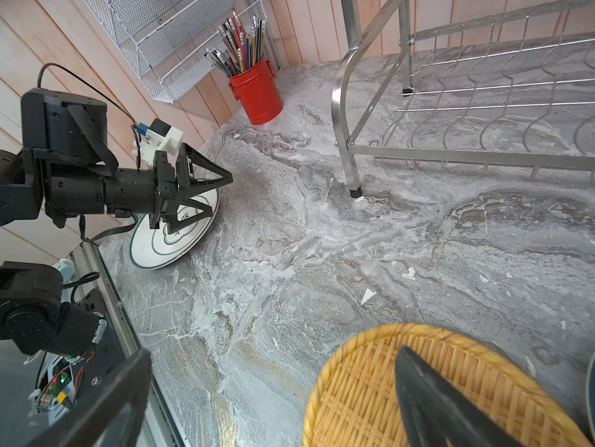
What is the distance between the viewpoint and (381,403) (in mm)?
213

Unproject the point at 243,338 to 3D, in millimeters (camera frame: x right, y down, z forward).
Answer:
(-66, 127, 293)

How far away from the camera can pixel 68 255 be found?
55.9 centimetres

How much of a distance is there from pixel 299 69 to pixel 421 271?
0.636m

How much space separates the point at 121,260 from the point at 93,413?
51.1cm

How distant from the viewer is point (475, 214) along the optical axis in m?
0.293

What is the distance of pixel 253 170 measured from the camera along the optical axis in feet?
1.618

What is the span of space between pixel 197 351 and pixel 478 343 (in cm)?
28.4

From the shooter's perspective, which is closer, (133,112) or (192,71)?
(192,71)

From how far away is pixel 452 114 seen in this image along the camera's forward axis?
39.6 cm

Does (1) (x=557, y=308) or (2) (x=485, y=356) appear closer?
(2) (x=485, y=356)

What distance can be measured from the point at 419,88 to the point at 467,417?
1.658 ft

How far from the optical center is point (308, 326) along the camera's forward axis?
0.278 meters

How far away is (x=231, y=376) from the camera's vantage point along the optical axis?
0.892 feet

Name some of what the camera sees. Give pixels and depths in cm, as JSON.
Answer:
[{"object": "yellow woven plate", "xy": [357, 387], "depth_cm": 22.0}]

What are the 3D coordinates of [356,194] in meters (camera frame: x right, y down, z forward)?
(0.079, -0.038, 0.359)

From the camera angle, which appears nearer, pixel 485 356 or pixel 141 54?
pixel 485 356

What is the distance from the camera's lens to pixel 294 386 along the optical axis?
0.248 meters
